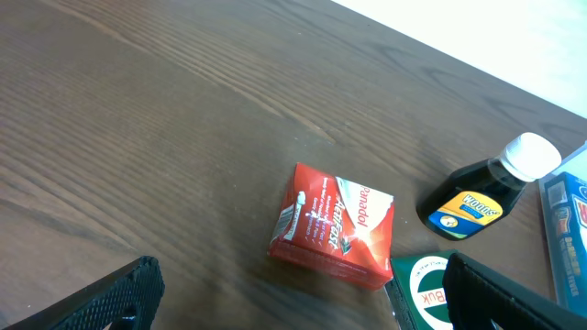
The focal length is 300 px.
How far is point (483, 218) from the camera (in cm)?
24.3
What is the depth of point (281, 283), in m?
0.210
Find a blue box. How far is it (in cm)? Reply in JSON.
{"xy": [565, 187], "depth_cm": 32.0}
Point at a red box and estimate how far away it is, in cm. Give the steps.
Location: (333, 227)
Edges: (281, 208), (390, 244)
Span in the image = sqrt((390 - 281)^2 + (244 - 208)^2) = 115 px
Real span ≈ 8.5 cm
Distance from the camera = focal length * real span / span in the image = 300 * 8.5 / 115 = 22.2 cm
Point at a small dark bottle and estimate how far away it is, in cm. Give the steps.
Location: (473, 198)
Edges: (425, 224), (557, 151)
Span in the image = sqrt((557 - 425)^2 + (224 - 151)^2) = 151 px
Real span ≈ 11.3 cm
Distance from the camera = focal length * real span / span in the image = 300 * 11.3 / 151 = 22.5 cm
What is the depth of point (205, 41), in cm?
36.2
